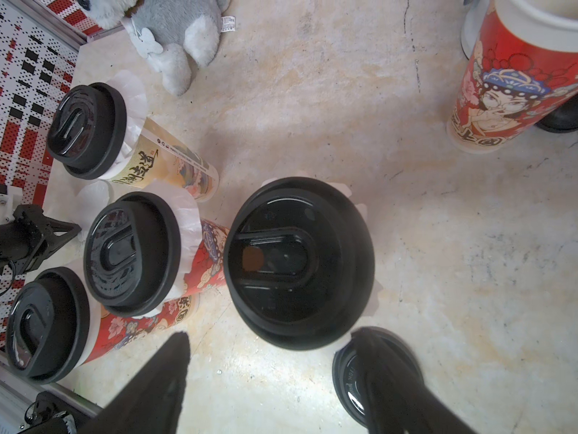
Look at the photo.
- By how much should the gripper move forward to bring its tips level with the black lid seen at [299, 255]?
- roughly 4.3 centimeters
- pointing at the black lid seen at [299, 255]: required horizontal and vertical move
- 1.5 centimeters to the right, 1.2 centimeters up
